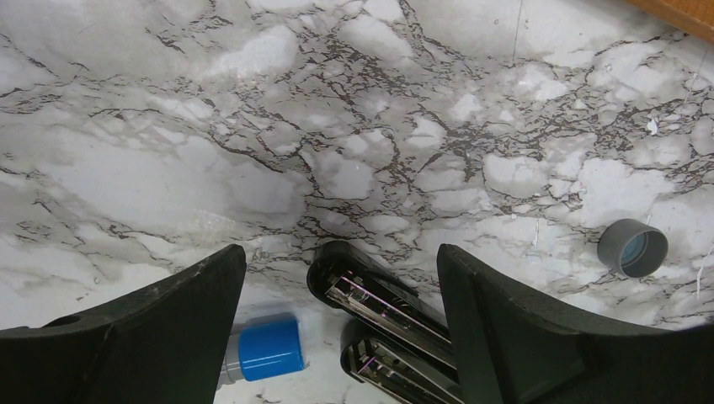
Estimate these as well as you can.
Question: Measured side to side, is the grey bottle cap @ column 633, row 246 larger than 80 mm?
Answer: no

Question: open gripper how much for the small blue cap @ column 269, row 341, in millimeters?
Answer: Around 31 mm across.

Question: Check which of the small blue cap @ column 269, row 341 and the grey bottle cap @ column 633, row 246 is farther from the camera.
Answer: The grey bottle cap is the farther one.

